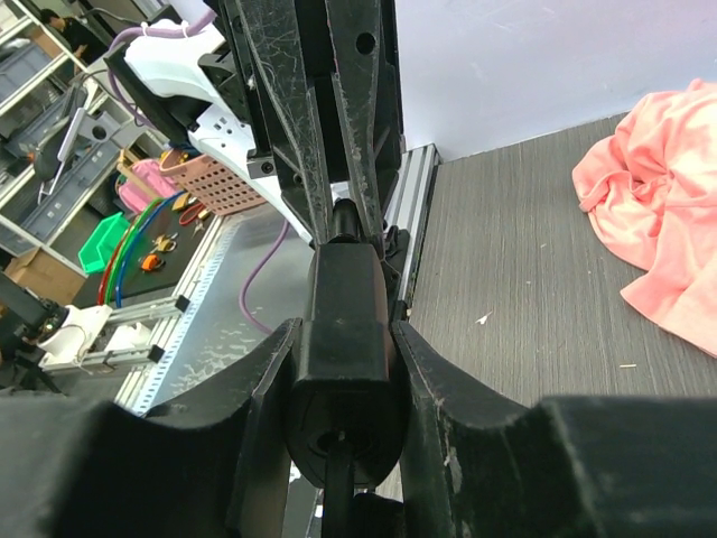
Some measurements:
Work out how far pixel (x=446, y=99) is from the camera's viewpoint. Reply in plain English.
It's 28.3 in away.

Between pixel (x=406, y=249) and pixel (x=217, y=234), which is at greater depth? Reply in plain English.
Pixel (x=217, y=234), it's more distant.

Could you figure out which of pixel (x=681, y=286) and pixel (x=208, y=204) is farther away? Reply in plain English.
I think pixel (x=208, y=204).

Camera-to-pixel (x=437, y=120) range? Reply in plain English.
The depth is 29.8 in.

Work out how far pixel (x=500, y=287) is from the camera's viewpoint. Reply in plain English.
Around 21.2 in.

